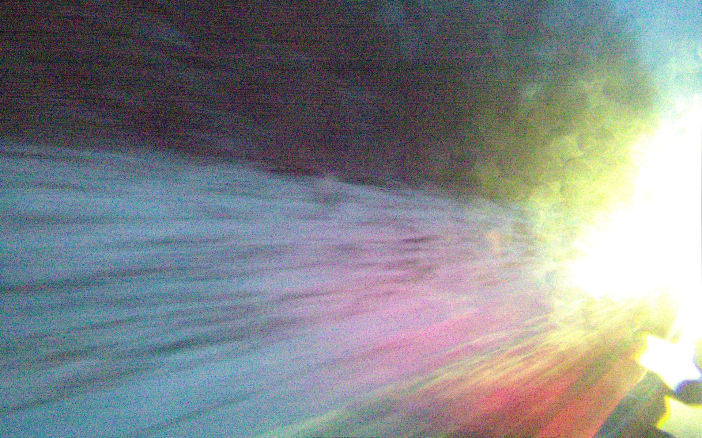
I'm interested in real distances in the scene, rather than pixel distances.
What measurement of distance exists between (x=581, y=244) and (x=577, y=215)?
11.8 ft

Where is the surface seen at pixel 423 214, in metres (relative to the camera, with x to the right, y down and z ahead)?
(1.62, -0.02, 7.58)

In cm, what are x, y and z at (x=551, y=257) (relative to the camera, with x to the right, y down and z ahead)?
(520, 105, 920)

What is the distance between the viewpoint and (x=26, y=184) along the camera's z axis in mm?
3841

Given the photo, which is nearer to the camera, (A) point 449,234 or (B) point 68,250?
(B) point 68,250

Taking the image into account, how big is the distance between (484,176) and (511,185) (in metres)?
2.84

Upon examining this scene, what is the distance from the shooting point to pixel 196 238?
13.7 ft

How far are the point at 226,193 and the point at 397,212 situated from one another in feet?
10.8

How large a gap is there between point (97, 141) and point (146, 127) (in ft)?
2.91

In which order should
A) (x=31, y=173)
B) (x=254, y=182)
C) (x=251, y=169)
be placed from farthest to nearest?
(x=251, y=169), (x=254, y=182), (x=31, y=173)

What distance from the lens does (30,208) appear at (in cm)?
359

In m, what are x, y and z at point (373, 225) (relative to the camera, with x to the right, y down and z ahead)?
(0.47, 0.18, 6.29)

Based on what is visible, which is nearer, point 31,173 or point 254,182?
point 31,173

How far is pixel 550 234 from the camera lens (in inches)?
411

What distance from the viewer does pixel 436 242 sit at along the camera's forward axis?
691cm

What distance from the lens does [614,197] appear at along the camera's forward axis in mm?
24446

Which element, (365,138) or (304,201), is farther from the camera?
(365,138)

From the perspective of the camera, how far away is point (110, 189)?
14.1 feet

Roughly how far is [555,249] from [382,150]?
5326 millimetres

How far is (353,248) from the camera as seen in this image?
5.55 metres

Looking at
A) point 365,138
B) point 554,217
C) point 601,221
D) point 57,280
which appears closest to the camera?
point 57,280

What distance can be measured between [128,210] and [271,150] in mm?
3147

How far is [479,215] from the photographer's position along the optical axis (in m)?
9.15
